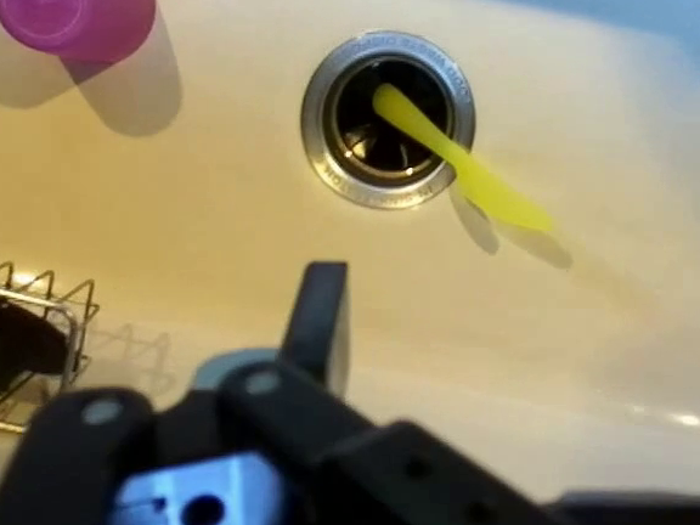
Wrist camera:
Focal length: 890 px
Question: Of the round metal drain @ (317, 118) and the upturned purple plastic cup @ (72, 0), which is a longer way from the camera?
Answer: The round metal drain.

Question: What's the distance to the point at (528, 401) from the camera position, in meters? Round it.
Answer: Approx. 0.59 meters.

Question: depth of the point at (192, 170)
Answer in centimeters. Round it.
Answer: Approx. 59 centimeters.

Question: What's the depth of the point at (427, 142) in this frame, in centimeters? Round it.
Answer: Approx. 57 centimeters.

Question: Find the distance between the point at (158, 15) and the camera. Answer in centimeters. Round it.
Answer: Approx. 57 centimeters.

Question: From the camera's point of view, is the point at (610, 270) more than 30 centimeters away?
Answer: Yes.

